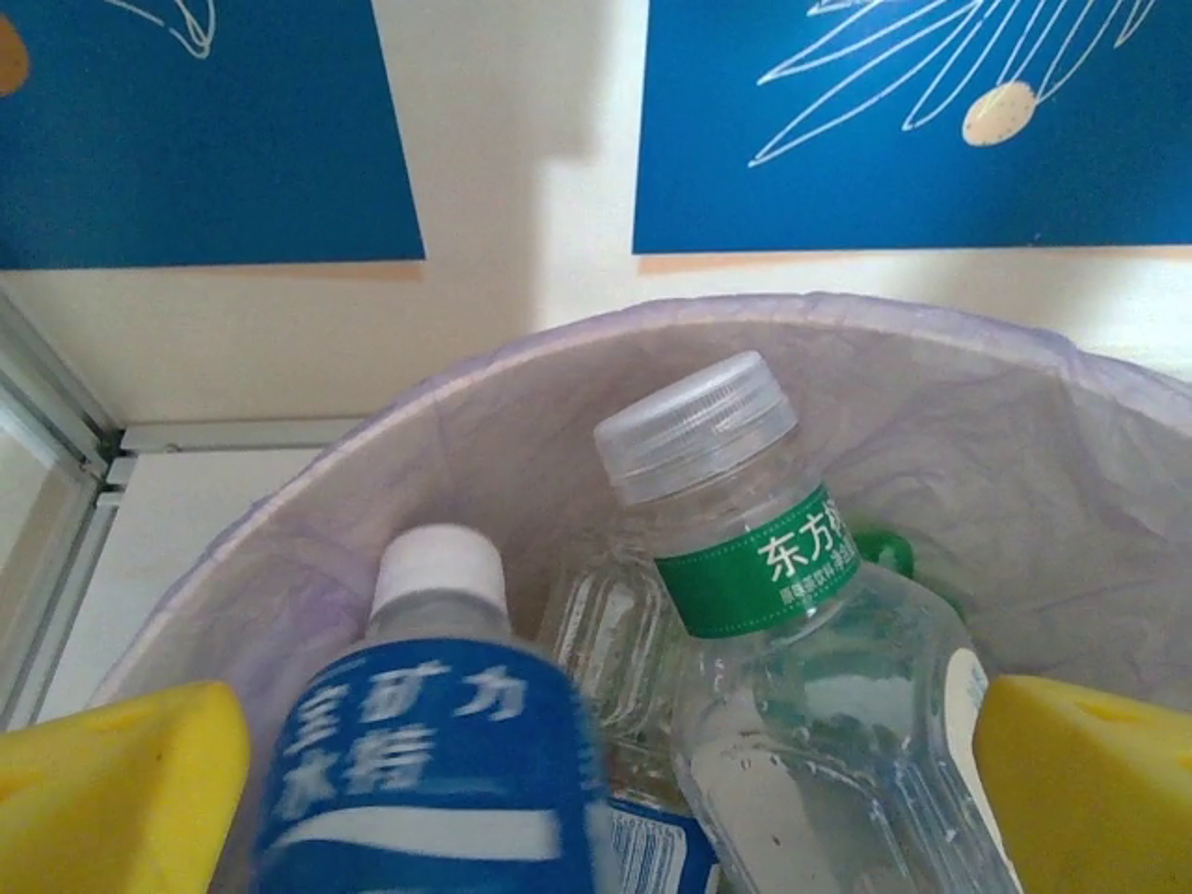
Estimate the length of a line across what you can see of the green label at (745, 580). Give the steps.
True span: about 3.7 cm
Opposite edges: (679, 611), (847, 535)
Span in pixels = sqrt((847 - 679)^2 + (611 - 535)^2) = 184 px
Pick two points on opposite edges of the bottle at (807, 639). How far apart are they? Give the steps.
True span: about 5.7 cm
Opposite edges: (683, 669), (946, 606)
Span in pixels = sqrt((946 - 683)^2 + (669 - 606)^2) = 270 px
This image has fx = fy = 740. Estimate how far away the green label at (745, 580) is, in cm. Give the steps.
Depth = focal length * true span / span in pixels = 740 * 3.7 / 184 = 14.9 cm
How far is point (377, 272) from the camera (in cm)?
44.3
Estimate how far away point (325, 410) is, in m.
0.541
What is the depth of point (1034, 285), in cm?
47.7
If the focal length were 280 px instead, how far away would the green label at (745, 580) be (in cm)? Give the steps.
Depth = focal length * true span / span in pixels = 280 * 3.7 / 184 = 5.6 cm
